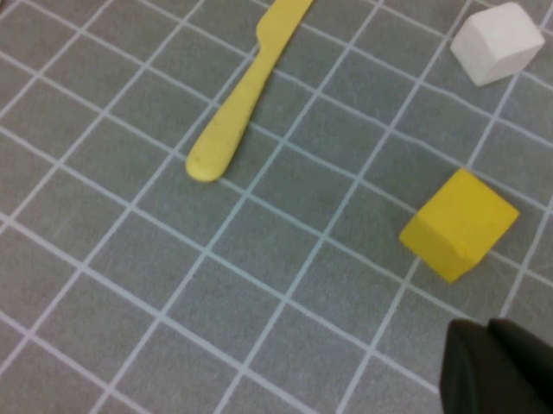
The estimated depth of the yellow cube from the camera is 9.3 in.
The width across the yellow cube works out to 1.8 in.
